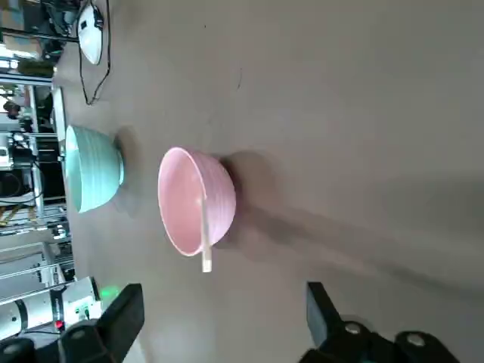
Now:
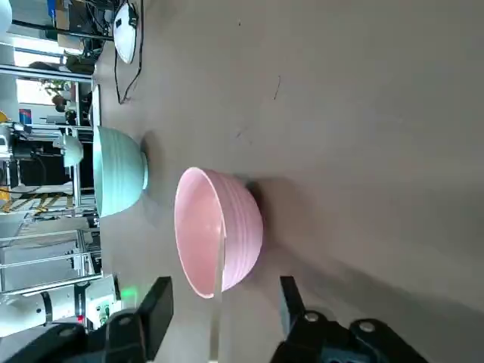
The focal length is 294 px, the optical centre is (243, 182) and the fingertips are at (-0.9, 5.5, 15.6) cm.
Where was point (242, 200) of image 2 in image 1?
[217, 171]
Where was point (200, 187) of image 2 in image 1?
[180, 166]
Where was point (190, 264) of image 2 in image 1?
[175, 233]
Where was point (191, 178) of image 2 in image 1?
[174, 157]
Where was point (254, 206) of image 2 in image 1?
[228, 178]
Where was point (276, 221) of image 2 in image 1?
[247, 189]
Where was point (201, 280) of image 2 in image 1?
[186, 243]
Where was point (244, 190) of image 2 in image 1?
[219, 165]
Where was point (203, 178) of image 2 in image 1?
[185, 156]
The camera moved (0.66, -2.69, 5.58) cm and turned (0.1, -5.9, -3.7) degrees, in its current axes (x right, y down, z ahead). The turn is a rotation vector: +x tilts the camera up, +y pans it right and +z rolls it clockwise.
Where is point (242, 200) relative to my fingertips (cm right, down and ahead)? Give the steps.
In image 1: (217, 171)
Lens distortion: small
Without the rotation = (217, 171) rotated by (-0.1, 5.9, 3.7) degrees = (248, 171)
Parallax in y = 171 - 200 = -29 px
Pixels from centre = 171 - 182 = -11 px
Depth = (focal length * move down - pixels from centre * move ahead) / parallax = (294 * (-2.69) - (-11) * 5.58) / (-29) = (-790.86 - (-61.38)) / (-29) = -729.48 / (-29) = 25.2 cm
Right of the camera = (x - centre x) * depth / focal length = (242 - 243) * 25.2 / 294 = -0.1 cm
Down from the camera = (y - centre y) * depth / focal length = (200 - 182) * 25.2 / 294 = 1.5 cm
From the fingertips = (right, down, depth) - fingertips = (-0.1, 1.5, 25.2) - (-0.9, 5.5, 15.6) = (0.8, -4.0, 9.6) cm
Would closing now pinch that exact spot? no
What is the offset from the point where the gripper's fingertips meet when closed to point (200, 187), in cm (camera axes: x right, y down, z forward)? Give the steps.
In image 1: (180, 166)
Lens distortion: small
Without the rotation = (180, 166) rotated by (-0.1, 5.9, 3.7) degrees = (212, 164)
Parallax in y = 164 - 187 = -23 px
Pixels from centre = 164 - 182 = -18 px
Depth = (focal length * move down - pixels from centre * move ahead) / parallax = (294 * (-2.69) - (-18) * 5.58) / (-23) = (-790.86 - (-100.44)) / (-23) = -690.42 / (-23) = 30.0 cm
Right of the camera = (x - centre x) * depth / focal length = (200 - 243) * 30.0 / 294 = -4.4 cm
Down from the camera = (y - centre y) * depth / focal length = (187 - 182) * 30.0 / 294 = 0.5 cm
From the fingertips = (right, down, depth) - fingertips = (-4.4, 0.5, 30.0) - (-0.9, 5.5, 15.6) = (-3.5, -5.0, 14.4) cm
Would closing now pinch that exact spot? no
